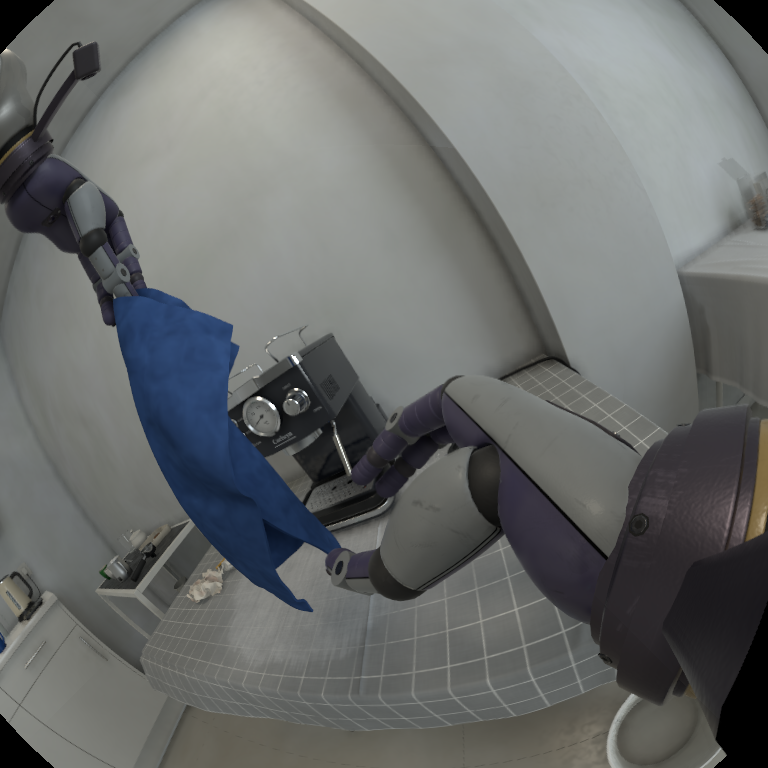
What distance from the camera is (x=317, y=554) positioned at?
0.458 m

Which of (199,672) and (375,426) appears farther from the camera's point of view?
(375,426)

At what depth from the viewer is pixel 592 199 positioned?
1.445 feet

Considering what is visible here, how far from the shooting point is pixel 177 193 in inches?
24.03

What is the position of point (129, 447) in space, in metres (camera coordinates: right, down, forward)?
(-1.024, 0.256, 0.909)

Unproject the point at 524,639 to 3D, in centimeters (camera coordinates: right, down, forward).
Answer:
(12.1, 22.0, 17.8)

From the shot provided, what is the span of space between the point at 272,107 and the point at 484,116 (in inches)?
21.21

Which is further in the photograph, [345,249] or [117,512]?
[117,512]

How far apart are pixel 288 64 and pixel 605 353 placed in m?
1.099

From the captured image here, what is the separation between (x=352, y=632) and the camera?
0.902 ft

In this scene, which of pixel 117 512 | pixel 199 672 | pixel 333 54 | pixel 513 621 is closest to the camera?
pixel 513 621

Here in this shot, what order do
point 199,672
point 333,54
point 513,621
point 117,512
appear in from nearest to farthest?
point 513,621, point 199,672, point 333,54, point 117,512

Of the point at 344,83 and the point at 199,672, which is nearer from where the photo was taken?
the point at 199,672

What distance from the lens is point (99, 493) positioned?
1.067 meters

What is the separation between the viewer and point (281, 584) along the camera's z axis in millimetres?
189

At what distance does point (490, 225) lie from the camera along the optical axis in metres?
0.558

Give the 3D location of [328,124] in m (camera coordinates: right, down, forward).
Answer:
(-0.134, -0.628, 0.542)

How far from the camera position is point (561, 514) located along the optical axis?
1.94 inches

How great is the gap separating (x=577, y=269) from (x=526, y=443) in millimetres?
601

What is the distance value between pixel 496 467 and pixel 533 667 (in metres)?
0.237

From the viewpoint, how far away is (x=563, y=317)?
20.71 inches

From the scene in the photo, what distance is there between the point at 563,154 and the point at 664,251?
32.7cm

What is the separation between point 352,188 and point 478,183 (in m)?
0.288
